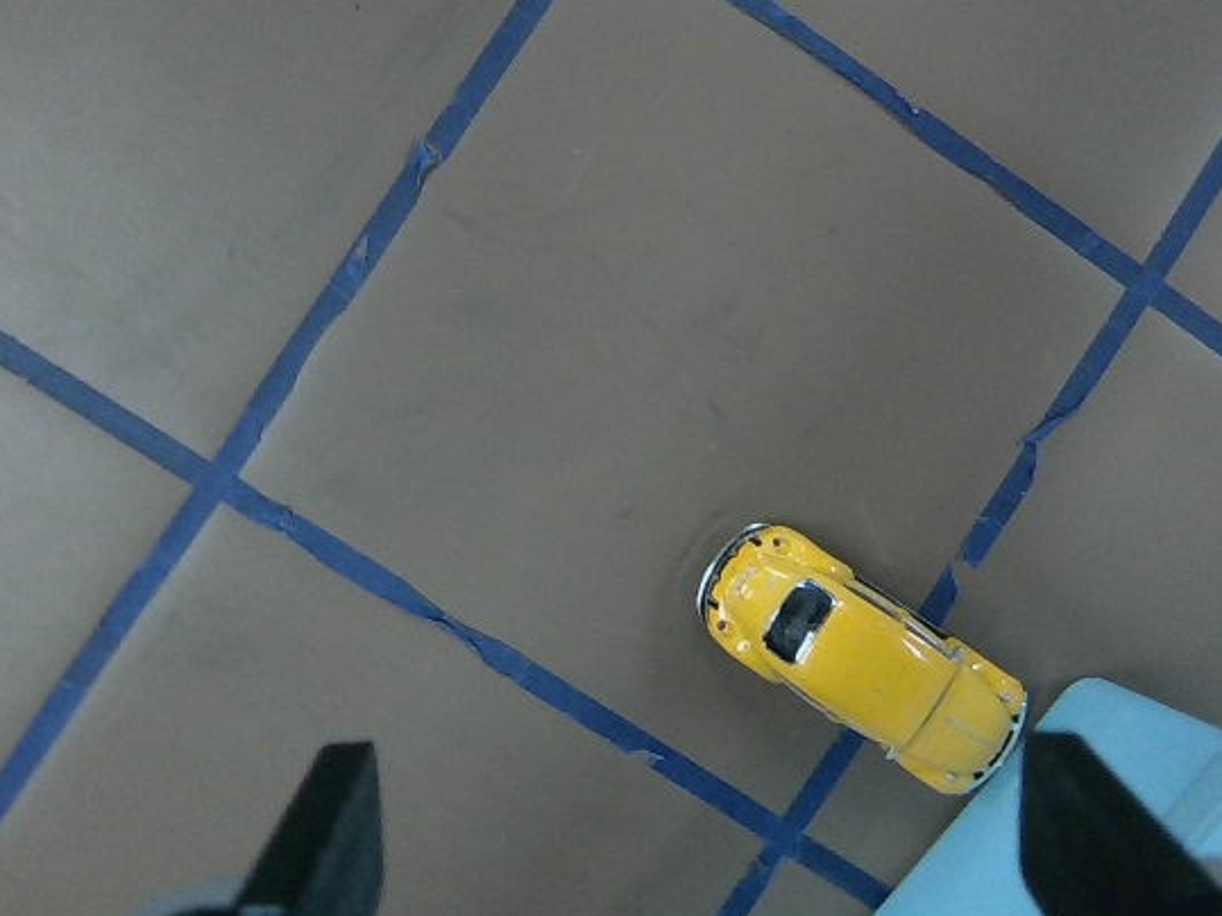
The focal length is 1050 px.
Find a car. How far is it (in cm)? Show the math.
Position in the image: (787, 608)
Endpoints: (715, 561), (1005, 754)
Size in the image = √((1005 - 715)² + (754 - 561)²) = 348 px
Real size ≈ 12.0 cm
Distance from the camera = focal length × real size / size in the image = 1050 × 12.0 / 348 = 36.2 cm
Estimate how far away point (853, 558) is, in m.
0.379
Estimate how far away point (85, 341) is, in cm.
35.0
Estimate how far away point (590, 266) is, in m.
0.363
